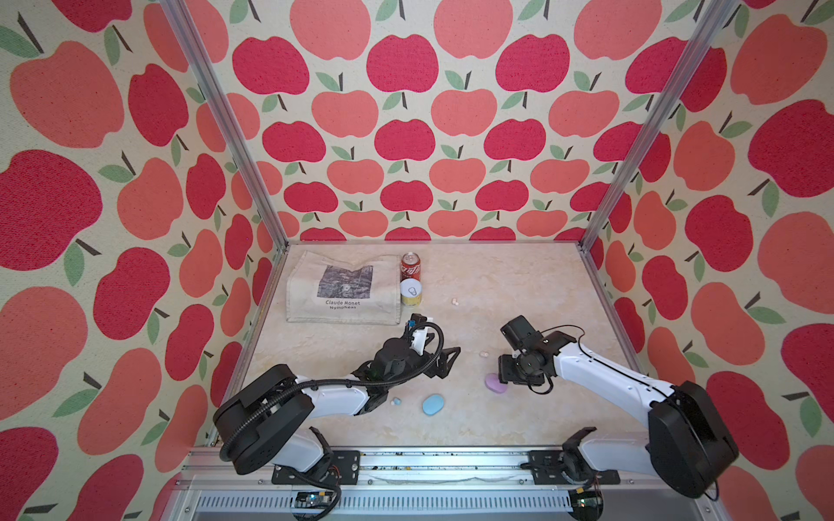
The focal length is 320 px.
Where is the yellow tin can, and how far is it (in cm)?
(410, 289), 102.4 cm
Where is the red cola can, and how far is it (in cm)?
(411, 262), 104.3 cm
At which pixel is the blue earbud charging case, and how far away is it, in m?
(433, 403), 0.836 m
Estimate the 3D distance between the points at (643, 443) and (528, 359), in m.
0.215
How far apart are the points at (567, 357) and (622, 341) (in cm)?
56.0
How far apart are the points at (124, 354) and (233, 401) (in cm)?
31.2
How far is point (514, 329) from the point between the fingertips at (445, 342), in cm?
19.3
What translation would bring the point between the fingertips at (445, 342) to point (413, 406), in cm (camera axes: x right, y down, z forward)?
-8.4, 17.4, 1.8
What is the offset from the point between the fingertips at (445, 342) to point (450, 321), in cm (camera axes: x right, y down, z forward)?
3.3, -2.6, 19.3
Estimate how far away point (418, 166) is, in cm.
104.4
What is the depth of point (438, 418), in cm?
82.8
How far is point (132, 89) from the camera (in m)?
0.613
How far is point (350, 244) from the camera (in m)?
1.258
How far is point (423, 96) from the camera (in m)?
0.891
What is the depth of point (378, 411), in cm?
84.2
